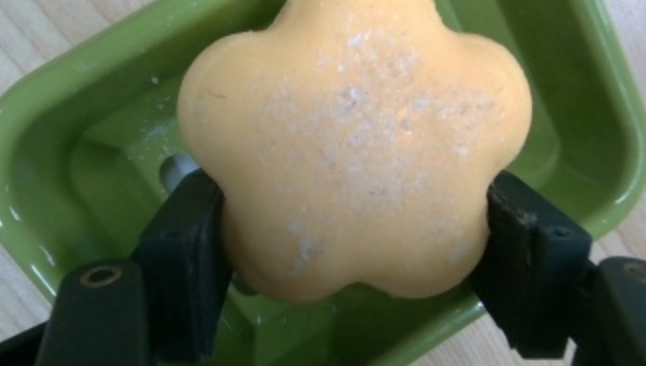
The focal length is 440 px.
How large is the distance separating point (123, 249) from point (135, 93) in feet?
0.109

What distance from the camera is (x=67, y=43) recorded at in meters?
0.105

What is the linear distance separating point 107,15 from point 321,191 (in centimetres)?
8.2

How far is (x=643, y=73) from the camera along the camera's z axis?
13.4 cm

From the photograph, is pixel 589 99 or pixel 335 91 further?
pixel 589 99

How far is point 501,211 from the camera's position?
0.065 metres

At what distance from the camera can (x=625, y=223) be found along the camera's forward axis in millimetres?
141

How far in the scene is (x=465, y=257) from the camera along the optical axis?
0.064 metres

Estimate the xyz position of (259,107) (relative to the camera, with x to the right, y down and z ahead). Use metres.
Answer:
(-0.008, -0.010, 0.057)

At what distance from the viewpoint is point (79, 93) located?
0.236ft

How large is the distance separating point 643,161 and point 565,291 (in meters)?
0.046

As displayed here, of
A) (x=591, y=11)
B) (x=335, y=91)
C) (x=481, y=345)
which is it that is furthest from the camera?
(x=481, y=345)

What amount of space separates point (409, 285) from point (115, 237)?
0.065m

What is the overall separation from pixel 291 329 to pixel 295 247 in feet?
0.187

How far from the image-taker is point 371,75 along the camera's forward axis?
0.055 metres

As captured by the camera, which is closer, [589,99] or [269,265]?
[269,265]

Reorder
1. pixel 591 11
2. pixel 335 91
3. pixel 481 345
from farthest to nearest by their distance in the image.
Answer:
pixel 481 345
pixel 591 11
pixel 335 91

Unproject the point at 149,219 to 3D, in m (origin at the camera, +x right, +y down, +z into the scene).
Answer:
(-0.041, 0.009, 0.102)

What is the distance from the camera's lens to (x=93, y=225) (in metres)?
0.088

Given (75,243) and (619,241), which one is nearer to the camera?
(75,243)

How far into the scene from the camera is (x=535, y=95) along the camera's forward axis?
9.9cm

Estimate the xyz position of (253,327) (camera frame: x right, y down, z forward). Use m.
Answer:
(-0.019, 0.038, 0.116)
